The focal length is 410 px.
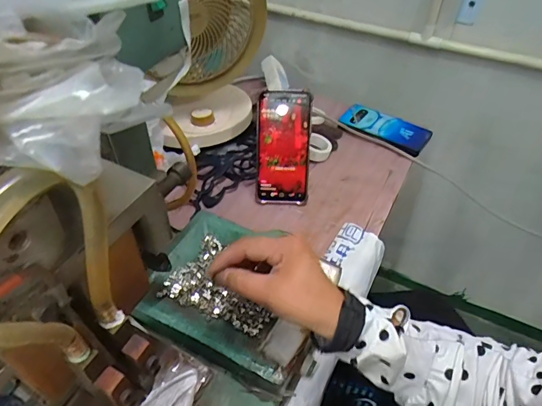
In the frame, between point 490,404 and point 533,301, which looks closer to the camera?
point 490,404

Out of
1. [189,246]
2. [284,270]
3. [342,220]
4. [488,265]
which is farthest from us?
[488,265]

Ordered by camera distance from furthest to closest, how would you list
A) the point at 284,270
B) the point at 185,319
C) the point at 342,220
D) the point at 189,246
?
the point at 342,220 → the point at 189,246 → the point at 185,319 → the point at 284,270

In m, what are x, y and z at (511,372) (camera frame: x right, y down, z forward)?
(0.195, 0.137, 0.334)

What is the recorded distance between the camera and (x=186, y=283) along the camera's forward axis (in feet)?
1.496

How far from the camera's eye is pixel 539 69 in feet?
2.727

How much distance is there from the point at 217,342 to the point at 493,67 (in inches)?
32.46

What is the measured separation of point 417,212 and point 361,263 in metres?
0.622

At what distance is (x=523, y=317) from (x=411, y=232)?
1.492ft

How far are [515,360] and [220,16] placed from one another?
542mm

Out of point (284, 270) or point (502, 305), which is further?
point (502, 305)

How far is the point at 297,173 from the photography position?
61.1cm

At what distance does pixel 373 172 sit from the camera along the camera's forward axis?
685 mm

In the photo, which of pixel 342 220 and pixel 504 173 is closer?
pixel 342 220

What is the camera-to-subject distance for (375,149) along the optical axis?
731 mm

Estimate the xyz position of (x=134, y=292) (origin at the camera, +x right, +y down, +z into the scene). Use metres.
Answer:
(-0.069, 0.045, 0.208)

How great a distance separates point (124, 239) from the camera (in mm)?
192

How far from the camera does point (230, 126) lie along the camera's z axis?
0.685m

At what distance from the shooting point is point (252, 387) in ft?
1.302

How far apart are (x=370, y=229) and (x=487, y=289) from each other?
0.838 metres

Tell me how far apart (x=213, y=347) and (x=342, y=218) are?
0.972ft

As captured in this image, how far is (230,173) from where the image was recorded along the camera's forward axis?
66.6 cm

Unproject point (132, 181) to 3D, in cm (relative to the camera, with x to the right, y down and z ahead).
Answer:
(-6.5, -1.0, 19.4)
